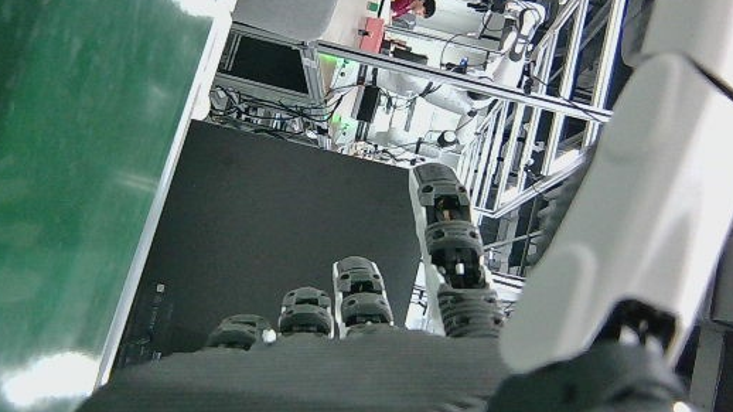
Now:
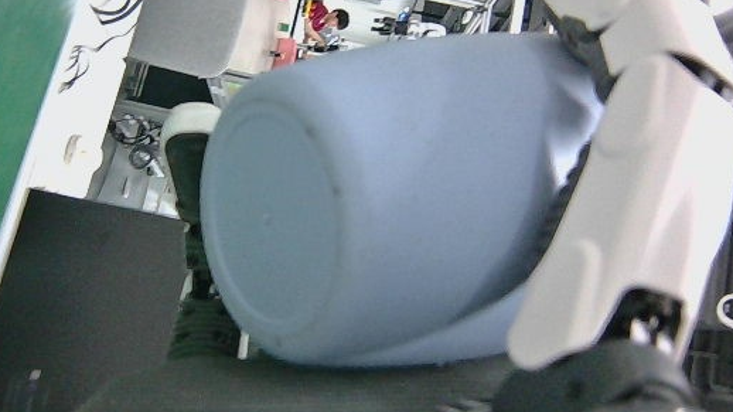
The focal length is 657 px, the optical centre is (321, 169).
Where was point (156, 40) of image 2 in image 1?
[257, 3]
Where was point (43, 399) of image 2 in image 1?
[167, 312]
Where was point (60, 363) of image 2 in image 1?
[183, 278]
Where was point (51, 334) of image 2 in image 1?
[176, 250]
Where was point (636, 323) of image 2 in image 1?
on the gripper
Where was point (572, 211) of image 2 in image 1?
on the gripper
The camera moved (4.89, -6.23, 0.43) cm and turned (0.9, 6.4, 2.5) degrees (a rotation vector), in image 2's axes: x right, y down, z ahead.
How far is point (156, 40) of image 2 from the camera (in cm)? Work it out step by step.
Match in image 1: (257, 3)
Lens distortion: small
Without the rotation = (257, 3) rotated by (-0.9, -6.4, -2.5) degrees = (175, 16)
Parallax in y = 16 − 40 = -24 px
Pixels from centre = 16 − 169 = -153 px
Depth = (focal length × move down − pixels from centre × move ahead) / parallax = (657 × (-6.23) − (-153) × 0.43) / (-24) = (-4093.11 − (-65.79)) / (-24) = -4027.32 / (-24) = 167.8 cm
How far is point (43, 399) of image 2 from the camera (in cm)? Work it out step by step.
Match in image 1: (167, 312)
Lens distortion: small
Without the rotation = (167, 312) rotated by (-0.9, -6.4, -2.5) degrees = (93, 336)
Parallax in y = 336 − 399 = -63 px
Pixels from centre = 336 − 169 = 167 px
Depth = (focal length × move down − pixels from centre × move ahead) / parallax = (657 × (-6.23) − 167 × 0.43) / (-63) = (-4093.11 − 71.81) / (-63) = -4164.92 / (-63) = 66.1 cm
